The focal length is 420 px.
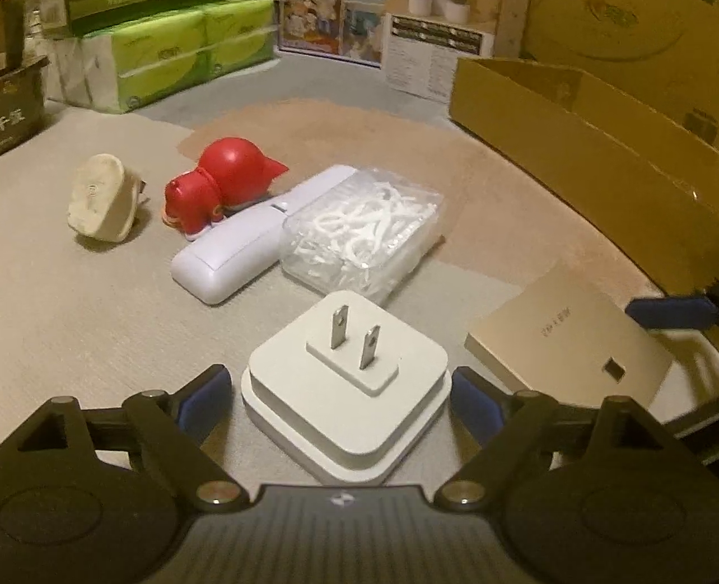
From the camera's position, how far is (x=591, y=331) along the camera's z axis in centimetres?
18.3

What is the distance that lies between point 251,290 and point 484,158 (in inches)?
9.09

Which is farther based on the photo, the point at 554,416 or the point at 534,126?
the point at 534,126

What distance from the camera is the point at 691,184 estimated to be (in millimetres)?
329

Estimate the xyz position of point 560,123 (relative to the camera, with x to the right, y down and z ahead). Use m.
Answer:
(0.147, -0.120, 0.260)

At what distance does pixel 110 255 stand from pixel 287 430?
156 mm

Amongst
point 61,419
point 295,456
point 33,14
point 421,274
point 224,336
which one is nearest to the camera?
point 61,419

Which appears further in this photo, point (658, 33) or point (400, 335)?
point (658, 33)

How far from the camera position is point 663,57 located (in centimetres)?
34.7

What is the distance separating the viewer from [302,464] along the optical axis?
0.439 ft

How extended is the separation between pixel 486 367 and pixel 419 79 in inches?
14.19

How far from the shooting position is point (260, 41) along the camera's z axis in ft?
1.56

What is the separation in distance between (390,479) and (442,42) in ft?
1.35

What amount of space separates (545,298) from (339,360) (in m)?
0.12

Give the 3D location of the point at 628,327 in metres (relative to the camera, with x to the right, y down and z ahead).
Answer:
(0.140, 0.020, 0.185)

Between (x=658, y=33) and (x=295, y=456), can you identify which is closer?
(x=295, y=456)

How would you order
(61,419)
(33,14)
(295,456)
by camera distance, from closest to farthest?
(61,419) < (295,456) < (33,14)

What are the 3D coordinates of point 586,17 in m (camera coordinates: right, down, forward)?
(0.282, -0.327, 0.371)

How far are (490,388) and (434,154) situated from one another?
0.806 feet

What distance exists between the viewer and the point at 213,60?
427mm

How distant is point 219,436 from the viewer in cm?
14.1

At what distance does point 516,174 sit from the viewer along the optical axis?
31.0 cm

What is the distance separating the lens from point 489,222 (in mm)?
257
